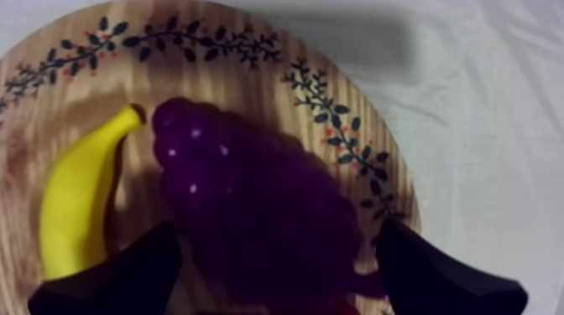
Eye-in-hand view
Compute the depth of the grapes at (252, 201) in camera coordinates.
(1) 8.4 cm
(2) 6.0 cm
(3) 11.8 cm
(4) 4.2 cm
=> (3)
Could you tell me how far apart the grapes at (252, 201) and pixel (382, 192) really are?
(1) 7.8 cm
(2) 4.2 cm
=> (1)
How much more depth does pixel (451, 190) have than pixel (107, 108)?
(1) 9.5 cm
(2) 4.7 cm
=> (2)
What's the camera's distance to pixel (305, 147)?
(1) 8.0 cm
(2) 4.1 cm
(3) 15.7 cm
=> (3)
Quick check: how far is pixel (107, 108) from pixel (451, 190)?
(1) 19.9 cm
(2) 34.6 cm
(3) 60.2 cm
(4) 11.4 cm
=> (1)
